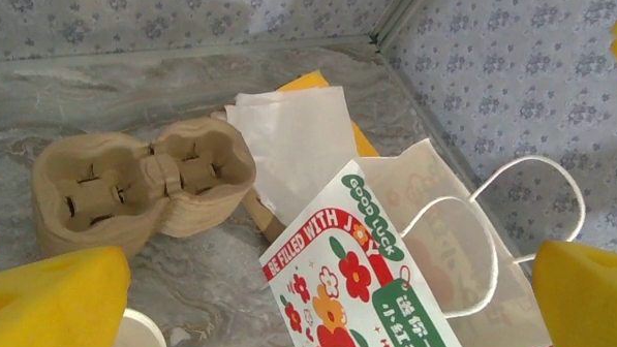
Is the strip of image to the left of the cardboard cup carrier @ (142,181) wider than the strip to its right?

no

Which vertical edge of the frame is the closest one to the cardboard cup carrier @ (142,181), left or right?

left

